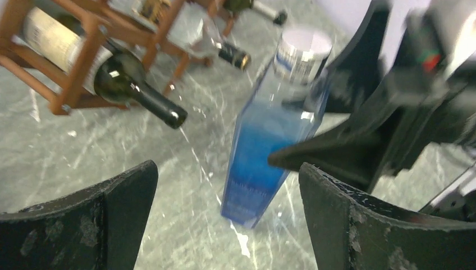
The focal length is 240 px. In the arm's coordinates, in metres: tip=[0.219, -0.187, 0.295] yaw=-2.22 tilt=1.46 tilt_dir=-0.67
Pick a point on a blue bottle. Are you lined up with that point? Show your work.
Blue bottle: at (280, 117)
Spot straight below the gripper: (195, 242)
Offset right in the picture: about 0.038 m
Offset up in the picture: about 0.043 m
Picture right, in the arm's axes = (cos(yaw), sin(yaw)) = (cos(-2.22), sin(-2.22)) = (-0.605, -0.797)
Picture up, in the arm's axes = (-sin(yaw), cos(yaw)) = (0.797, -0.605)
Move = offset right * picture right + offset up * picture up = 0.038 * (-0.605, -0.797) + 0.043 * (0.797, -0.605) = (0.011, -0.056) m
New position = tip + move = (0.219, -0.187) + (0.011, -0.056) = (0.230, -0.243) m
Distance to move = sqrt(0.011^2 + (-0.056)^2) = 0.057 m
Lined up (within 0.02 m)? 0.057 >= 0.02, so no
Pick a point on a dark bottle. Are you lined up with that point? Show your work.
Dark bottle: at (114, 81)
Spot straight below the gripper: (195, 242)
Offset right in the picture: about -0.133 m
Offset up in the picture: about 0.159 m
Picture right, in the arm's axes = (cos(yaw), sin(yaw)) = (cos(-2.22), sin(-2.22)) = (-0.605, -0.797)
Picture up, in the arm's axes = (-sin(yaw), cos(yaw)) = (0.797, -0.605)
Move = offset right * picture right + offset up * picture up = -0.133 * (-0.605, -0.797) + 0.159 * (0.797, -0.605) = (0.207, 0.010) m
New position = tip + move = (0.219, -0.187) + (0.207, 0.010) = (0.426, -0.177) m
Distance to move = sqrt(0.207^2 + 0.010^2) = 0.207 m
Lined up (within 0.02 m)? 0.207 >= 0.02, so no
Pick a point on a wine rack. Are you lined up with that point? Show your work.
Wine rack: at (106, 23)
Spot straight below the gripper: (195, 242)
Offset right in the picture: about -0.137 m
Offset up in the picture: about 0.184 m
Picture right, in the arm's axes = (cos(yaw), sin(yaw)) = (cos(-2.22), sin(-2.22)) = (-0.605, -0.797)
Picture up, in the arm's axes = (-sin(yaw), cos(yaw)) = (0.797, -0.605)
Move = offset right * picture right + offset up * picture up = -0.137 * (-0.605, -0.797) + 0.184 * (0.797, -0.605) = (0.230, -0.002) m
New position = tip + move = (0.219, -0.187) + (0.230, -0.002) = (0.449, -0.189) m
Distance to move = sqrt(0.230^2 + (-0.002)^2) = 0.230 m
Lined up (within 0.02 m)? 0.230 >= 0.02, so no
